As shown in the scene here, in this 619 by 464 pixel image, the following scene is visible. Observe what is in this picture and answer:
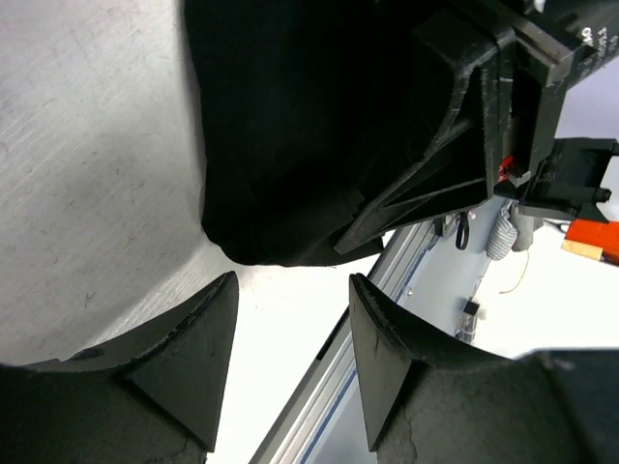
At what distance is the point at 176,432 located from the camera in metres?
0.081

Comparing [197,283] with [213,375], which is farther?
[197,283]

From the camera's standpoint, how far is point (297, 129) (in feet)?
0.560

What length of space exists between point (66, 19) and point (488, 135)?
132 millimetres

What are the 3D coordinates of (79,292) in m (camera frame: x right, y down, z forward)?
(-0.076, 0.019, 0.126)

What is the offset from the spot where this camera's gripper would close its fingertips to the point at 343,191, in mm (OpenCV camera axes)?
(21, -36, 16)

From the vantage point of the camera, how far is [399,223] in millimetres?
189

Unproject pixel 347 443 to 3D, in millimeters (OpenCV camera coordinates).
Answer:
(47, 242, 442)

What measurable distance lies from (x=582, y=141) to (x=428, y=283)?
0.770 ft

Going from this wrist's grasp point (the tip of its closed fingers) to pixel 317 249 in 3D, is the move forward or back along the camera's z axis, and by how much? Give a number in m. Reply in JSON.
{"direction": "forward", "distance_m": 0.035}

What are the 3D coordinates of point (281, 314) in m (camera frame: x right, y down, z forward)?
(-0.016, 0.048, 0.233)

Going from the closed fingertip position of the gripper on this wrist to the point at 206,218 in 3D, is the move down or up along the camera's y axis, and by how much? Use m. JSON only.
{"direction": "up", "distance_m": 0.024}

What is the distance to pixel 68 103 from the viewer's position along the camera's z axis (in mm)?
106

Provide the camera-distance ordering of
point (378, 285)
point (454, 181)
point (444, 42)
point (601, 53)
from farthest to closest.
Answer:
1. point (378, 285)
2. point (454, 181)
3. point (601, 53)
4. point (444, 42)

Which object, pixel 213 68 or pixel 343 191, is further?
pixel 343 191

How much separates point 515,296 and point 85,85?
8.299ft

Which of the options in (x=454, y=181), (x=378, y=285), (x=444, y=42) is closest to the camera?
(x=444, y=42)

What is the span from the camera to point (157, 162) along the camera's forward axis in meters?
0.134

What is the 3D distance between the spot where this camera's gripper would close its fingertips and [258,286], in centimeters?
6.0

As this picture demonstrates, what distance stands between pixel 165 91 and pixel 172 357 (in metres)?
0.091

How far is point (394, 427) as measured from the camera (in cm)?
7.5

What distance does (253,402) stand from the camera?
241mm

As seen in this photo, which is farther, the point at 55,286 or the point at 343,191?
the point at 343,191

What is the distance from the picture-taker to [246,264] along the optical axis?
0.176 metres

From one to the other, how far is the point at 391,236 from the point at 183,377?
284 millimetres

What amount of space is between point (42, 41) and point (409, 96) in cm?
10.8

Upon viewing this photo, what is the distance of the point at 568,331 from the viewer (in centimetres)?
209.5
